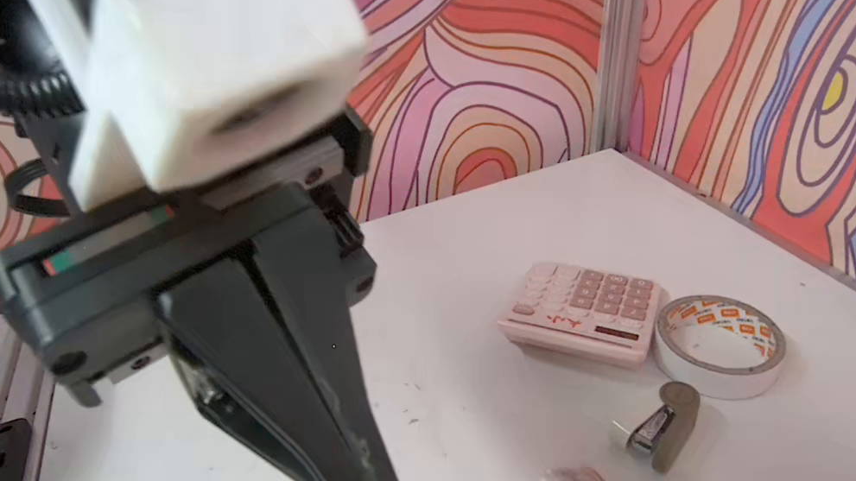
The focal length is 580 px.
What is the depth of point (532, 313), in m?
0.50
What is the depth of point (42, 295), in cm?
12.6
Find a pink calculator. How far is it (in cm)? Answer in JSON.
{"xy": [579, 310], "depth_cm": 49.8}
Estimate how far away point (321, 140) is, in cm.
16.4
